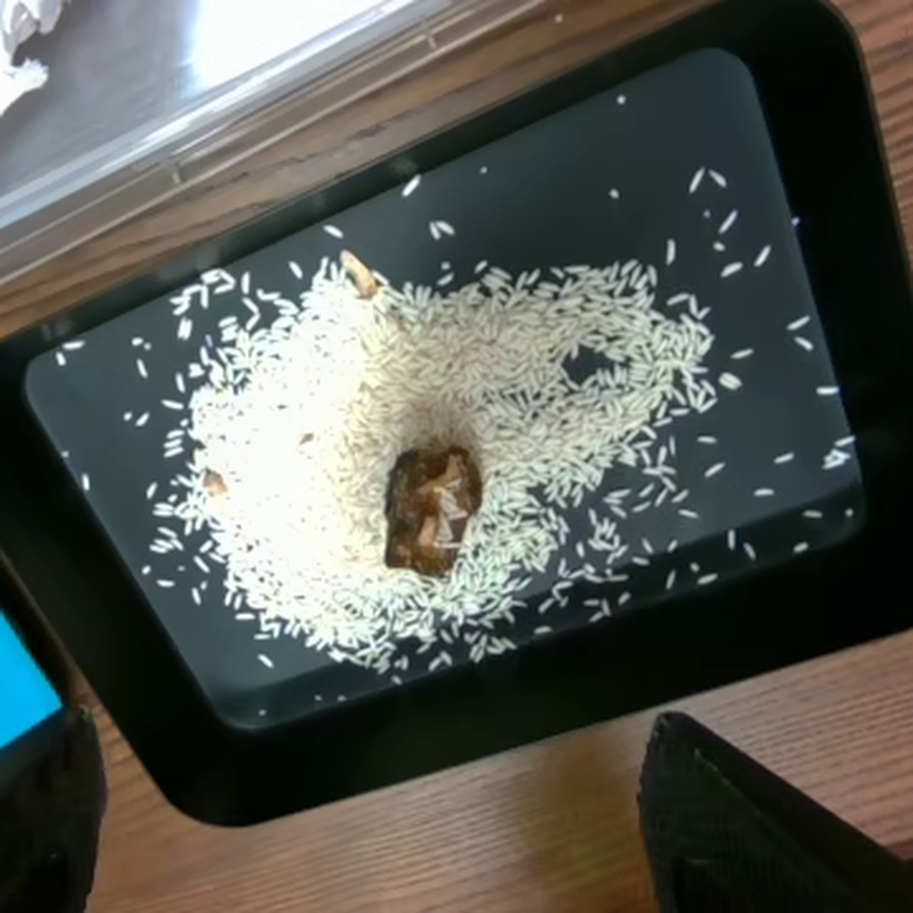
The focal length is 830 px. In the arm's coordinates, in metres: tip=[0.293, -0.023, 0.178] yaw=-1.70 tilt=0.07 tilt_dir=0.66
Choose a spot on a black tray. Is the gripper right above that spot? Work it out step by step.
Black tray: at (242, 764)
Where the gripper would land: (402, 354)
Offset right in the picture ≈ -0.059 m
Offset up in the picture ≈ -0.161 m
Picture right, in the arm's axes = (cos(yaw), sin(yaw)) = (cos(-1.70), sin(-1.70)) = (-0.129, -0.992)
Picture up, in the arm's axes = (-sin(yaw), cos(yaw)) = (0.992, -0.129)
Move = offset right · picture right + offset up · picture up = -0.059 · (-0.129, -0.992) + (-0.161) · (0.992, -0.129) = (-0.152, 0.079) m
Goal = tip + move = (0.293, -0.023) + (-0.152, 0.079) = (0.141, 0.056) m
Length of the move = √((-0.152)² + 0.079²) = 0.171 m
Lined up (within 0.02 m)? 0.171 ≥ 0.02, so no
